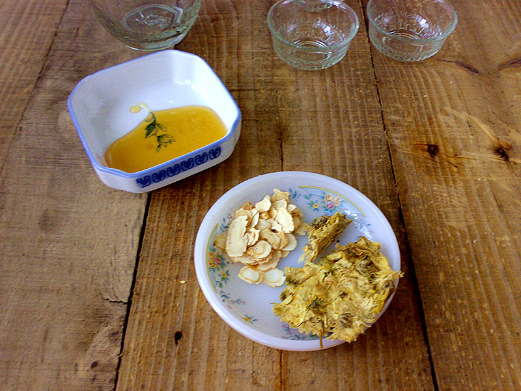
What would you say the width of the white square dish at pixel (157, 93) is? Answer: roughly 0.113m
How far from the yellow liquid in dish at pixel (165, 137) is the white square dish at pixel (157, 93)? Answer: roughly 0.046m
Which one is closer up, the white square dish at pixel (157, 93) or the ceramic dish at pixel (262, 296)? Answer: the ceramic dish
